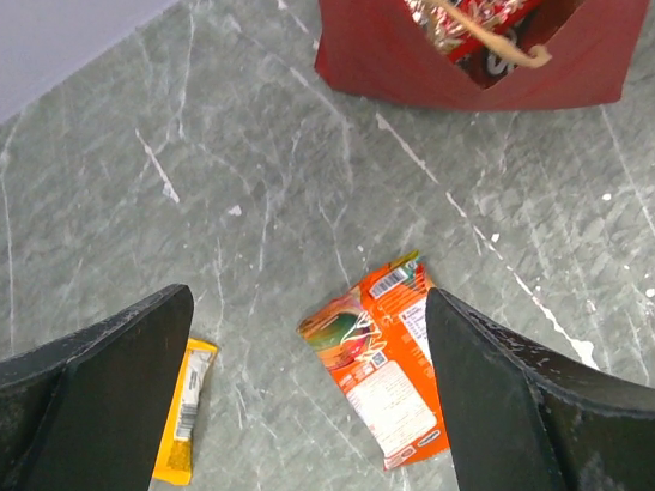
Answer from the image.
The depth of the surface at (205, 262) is 478 millimetres.
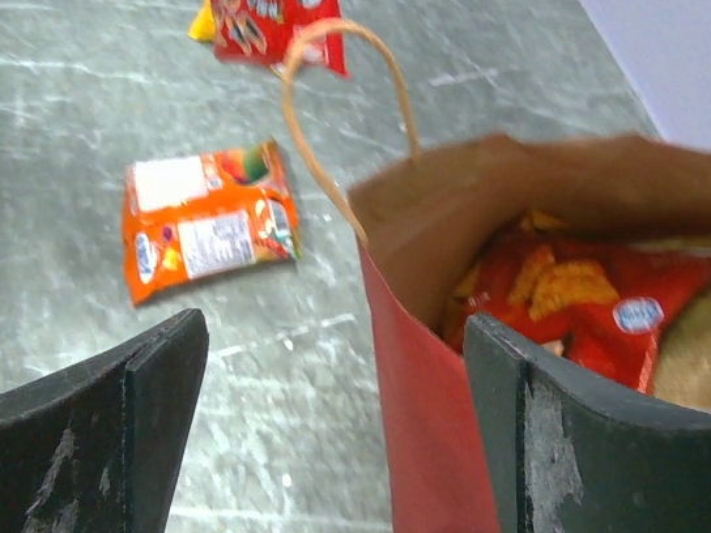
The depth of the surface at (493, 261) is 421 millimetres.
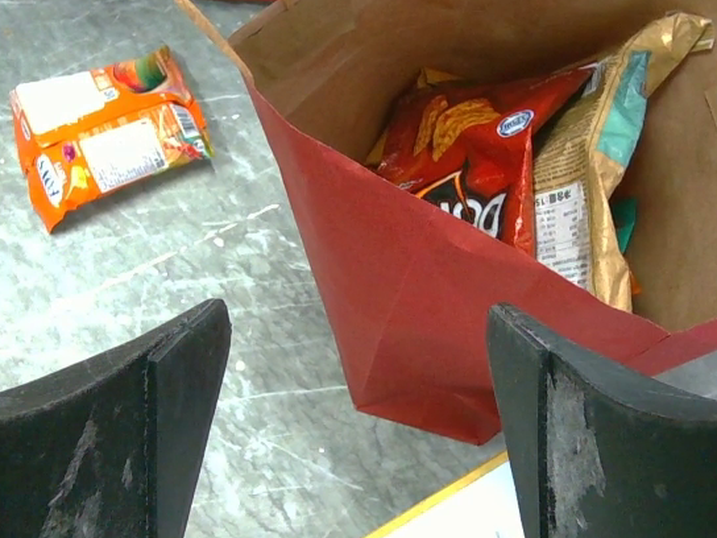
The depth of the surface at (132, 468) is 94 millimetres.
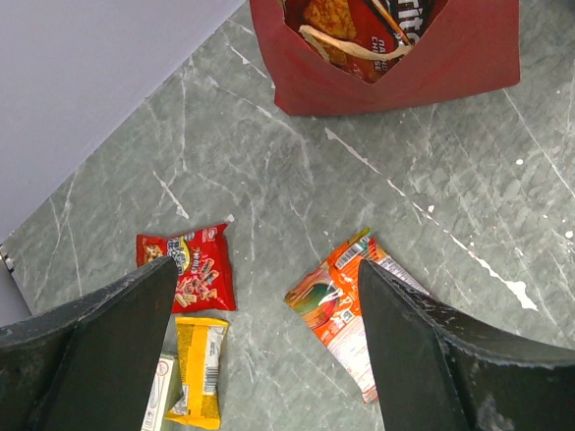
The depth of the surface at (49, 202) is 631 millimetres.
